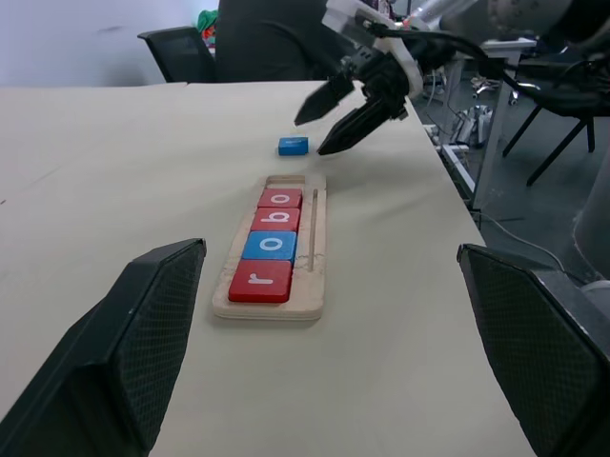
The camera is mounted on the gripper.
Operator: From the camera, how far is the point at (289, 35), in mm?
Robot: 969 mm.
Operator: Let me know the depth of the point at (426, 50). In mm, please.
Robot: 325 mm.
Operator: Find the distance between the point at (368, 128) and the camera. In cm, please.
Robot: 35.9 cm.
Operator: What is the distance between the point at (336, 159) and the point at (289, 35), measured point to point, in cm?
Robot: 71.7 cm.
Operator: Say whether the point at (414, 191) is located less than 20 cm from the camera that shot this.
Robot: No.
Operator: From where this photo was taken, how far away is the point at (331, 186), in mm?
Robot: 352 mm.
